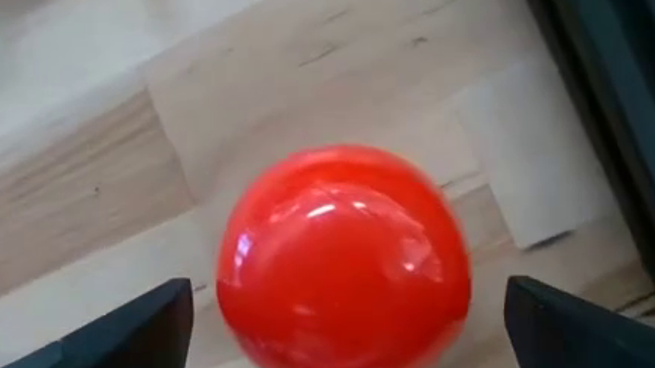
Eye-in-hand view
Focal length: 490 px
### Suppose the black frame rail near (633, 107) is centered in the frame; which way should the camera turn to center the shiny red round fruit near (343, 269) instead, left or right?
Left

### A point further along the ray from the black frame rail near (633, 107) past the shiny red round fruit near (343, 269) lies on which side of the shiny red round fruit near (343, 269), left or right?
Left

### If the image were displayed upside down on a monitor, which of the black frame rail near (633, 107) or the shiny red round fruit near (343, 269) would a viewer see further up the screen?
The shiny red round fruit

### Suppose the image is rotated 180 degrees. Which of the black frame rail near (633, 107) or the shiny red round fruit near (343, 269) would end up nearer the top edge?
The shiny red round fruit

